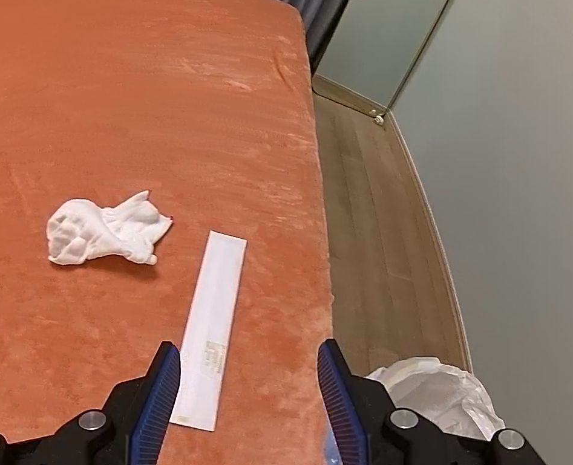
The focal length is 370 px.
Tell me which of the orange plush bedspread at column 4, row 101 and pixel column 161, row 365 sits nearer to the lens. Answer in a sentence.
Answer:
Pixel column 161, row 365 is in front.
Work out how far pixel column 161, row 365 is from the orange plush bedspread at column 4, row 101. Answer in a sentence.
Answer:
I get 0.555 m.
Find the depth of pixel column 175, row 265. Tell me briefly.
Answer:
0.381 m.
